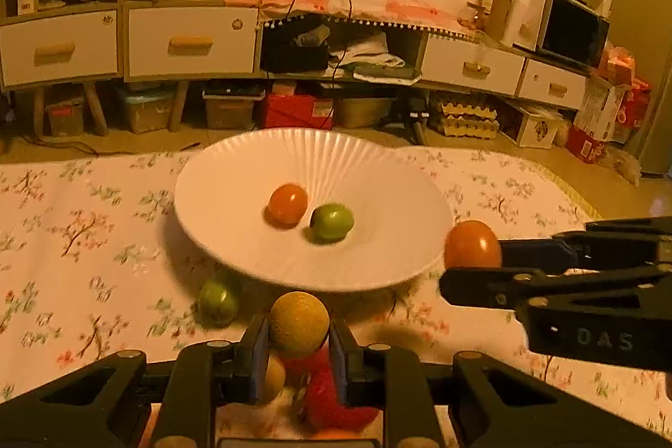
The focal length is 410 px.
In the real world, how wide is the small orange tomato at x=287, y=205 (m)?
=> 0.028
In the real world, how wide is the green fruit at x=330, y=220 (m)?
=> 0.033
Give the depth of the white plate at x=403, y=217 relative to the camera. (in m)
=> 0.323
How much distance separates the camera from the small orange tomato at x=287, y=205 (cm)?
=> 31.3
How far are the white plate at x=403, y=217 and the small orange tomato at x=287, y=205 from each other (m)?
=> 0.094
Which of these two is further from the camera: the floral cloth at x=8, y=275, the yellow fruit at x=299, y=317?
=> floral cloth
